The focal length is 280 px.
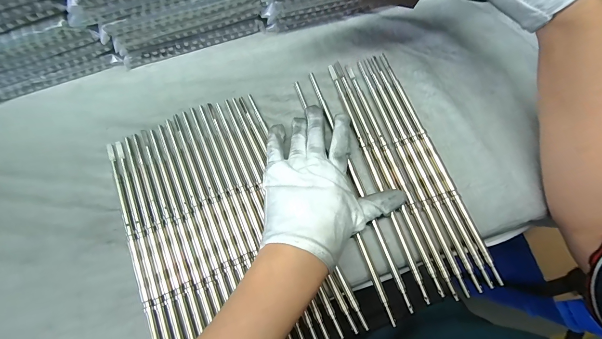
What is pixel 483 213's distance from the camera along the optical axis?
281 mm

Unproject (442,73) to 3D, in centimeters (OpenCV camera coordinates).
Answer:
(16.2, -10.9, 32.2)

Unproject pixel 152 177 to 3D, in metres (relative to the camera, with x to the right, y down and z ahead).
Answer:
(-0.156, 0.009, 0.296)

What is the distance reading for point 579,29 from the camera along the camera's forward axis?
8.21 inches

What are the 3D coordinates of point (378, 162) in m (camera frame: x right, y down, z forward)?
(0.081, -0.007, 0.293)

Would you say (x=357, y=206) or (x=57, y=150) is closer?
(x=357, y=206)

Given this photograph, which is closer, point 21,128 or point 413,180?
point 413,180

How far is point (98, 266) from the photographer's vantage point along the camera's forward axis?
277mm

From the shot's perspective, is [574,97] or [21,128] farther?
[21,128]

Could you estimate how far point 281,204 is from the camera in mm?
238

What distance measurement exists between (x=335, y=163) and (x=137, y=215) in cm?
20.7

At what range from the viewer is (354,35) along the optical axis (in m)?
0.341

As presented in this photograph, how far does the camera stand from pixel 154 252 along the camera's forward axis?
0.895 ft

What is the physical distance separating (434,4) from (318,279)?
0.346 m

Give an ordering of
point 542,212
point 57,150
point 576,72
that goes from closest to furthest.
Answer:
point 576,72 < point 542,212 < point 57,150

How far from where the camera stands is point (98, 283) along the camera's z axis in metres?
0.273

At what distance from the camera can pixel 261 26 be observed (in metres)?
0.343

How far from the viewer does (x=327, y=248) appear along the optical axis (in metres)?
0.218

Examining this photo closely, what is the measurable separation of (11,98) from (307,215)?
383 mm

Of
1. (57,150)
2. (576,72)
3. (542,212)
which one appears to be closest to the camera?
(576,72)

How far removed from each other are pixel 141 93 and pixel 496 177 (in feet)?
1.310

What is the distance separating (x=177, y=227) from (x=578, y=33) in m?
0.373

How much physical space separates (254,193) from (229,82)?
0.137 m
